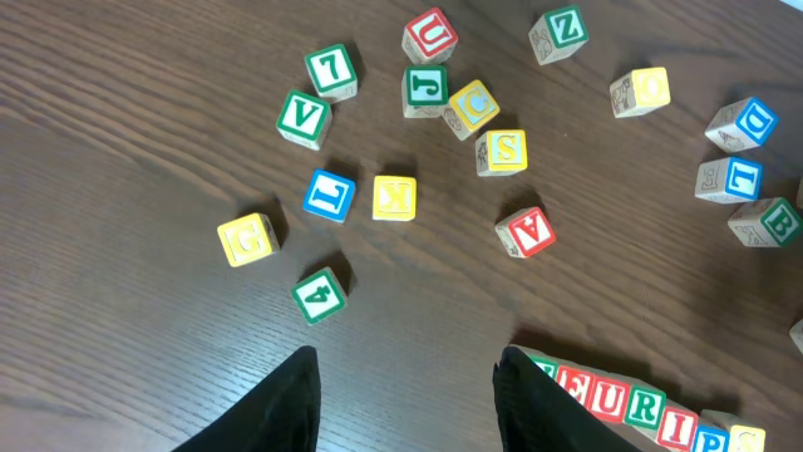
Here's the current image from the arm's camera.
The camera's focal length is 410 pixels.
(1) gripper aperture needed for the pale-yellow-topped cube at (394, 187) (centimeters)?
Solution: Looks like 3.0 cm.
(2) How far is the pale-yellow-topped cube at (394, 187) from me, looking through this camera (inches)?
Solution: 11.5 in.
